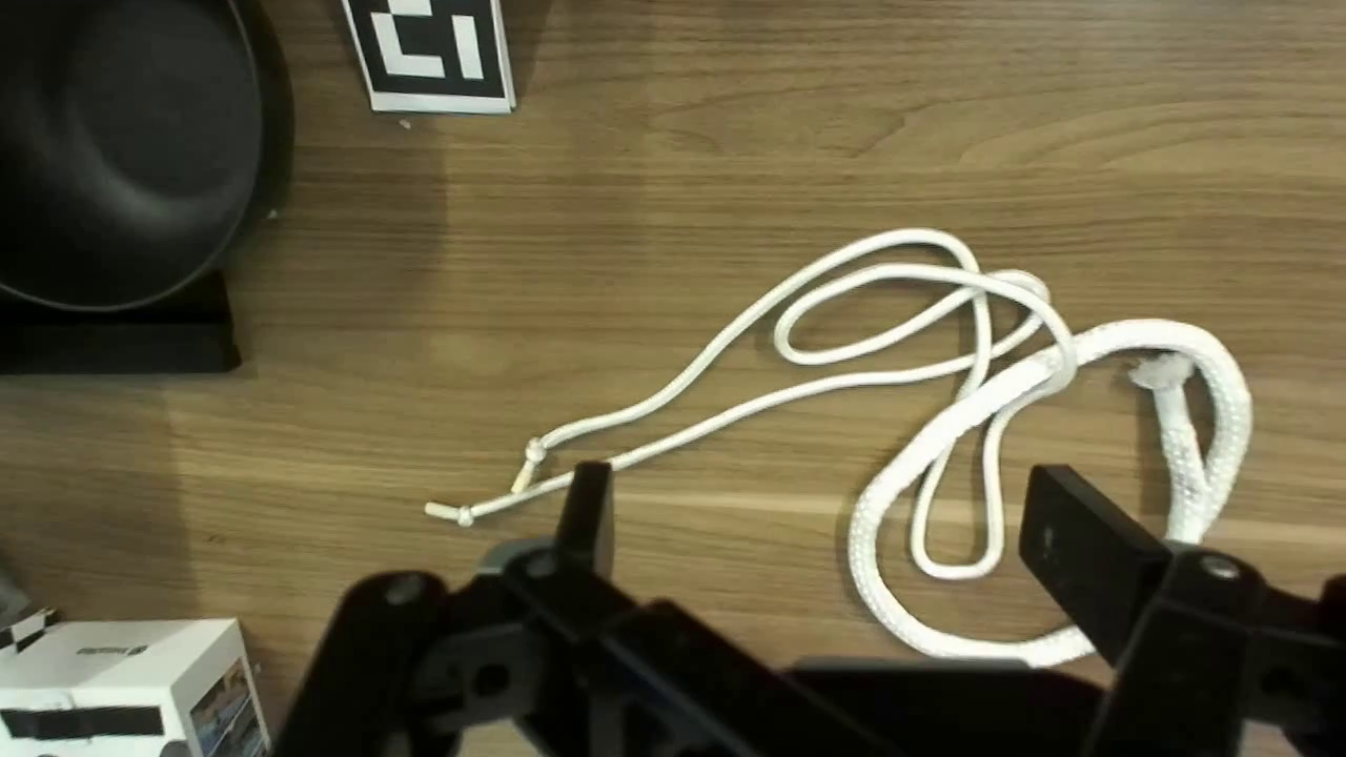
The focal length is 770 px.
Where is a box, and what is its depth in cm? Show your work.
Location: (432, 50)
Edges: (359, 56), (508, 56)
Size in the image = 508 - 359 = 149 px
Real size ~ 6.5 cm
Distance = focal length * real size / size in the image = 770 * 6.5 / 149 = 33.6 cm
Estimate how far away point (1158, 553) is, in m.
0.126
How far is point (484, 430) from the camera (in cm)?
40.2
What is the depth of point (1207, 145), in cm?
33.5
